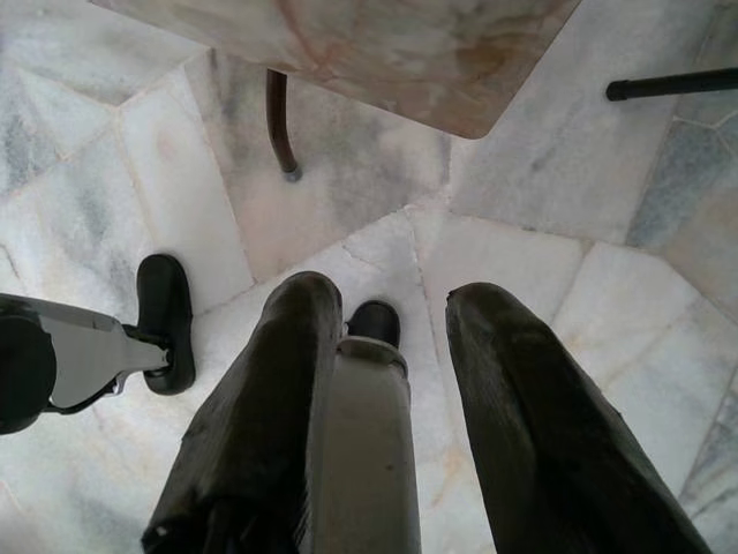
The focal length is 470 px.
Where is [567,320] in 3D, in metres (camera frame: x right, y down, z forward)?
(0.273, 0.060, 0.631)

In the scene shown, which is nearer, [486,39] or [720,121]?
[486,39]

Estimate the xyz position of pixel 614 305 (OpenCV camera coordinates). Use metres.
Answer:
(0.335, 0.039, 0.628)

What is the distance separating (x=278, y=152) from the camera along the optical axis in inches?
21.69

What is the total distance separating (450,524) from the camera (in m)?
0.659

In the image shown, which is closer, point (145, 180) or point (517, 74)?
point (517, 74)

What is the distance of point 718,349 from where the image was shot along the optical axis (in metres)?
0.629

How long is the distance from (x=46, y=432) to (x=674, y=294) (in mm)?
930

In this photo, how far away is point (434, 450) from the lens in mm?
652

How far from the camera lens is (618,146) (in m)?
0.611

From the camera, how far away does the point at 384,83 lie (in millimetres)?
302

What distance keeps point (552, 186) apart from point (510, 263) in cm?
11.9

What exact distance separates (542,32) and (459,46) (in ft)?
0.148

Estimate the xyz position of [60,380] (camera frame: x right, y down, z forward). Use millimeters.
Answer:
(-266, 89, 390)

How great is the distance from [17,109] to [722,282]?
1022 millimetres

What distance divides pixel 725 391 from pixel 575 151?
392mm

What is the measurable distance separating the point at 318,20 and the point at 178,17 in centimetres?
13.9

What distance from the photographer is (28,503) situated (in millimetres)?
696

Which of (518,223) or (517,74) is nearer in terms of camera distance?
(517,74)

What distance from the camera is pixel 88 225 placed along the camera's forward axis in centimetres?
66.0

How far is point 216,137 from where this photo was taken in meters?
0.638
